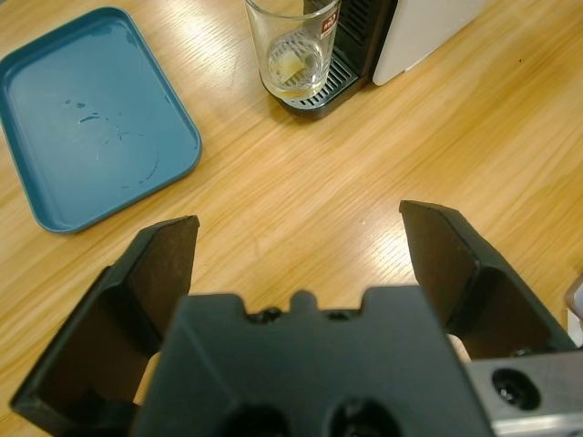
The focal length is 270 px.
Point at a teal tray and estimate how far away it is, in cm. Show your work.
Position in the image: (86, 109)
Opposite edges: (13, 159), (166, 77)
Apparent size = sqrt((166 - 13)**2 + (159 - 77)**2) = 174 px
Physical size ~ 17.3 cm
Distance from the camera = focal length * physical size / apparent size = 270 * 17.3 / 174 = 26.8 cm
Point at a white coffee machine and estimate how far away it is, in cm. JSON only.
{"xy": [414, 27], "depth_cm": 23.5}
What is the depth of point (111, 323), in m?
0.073
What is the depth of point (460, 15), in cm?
27.5
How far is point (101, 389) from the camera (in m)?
0.067
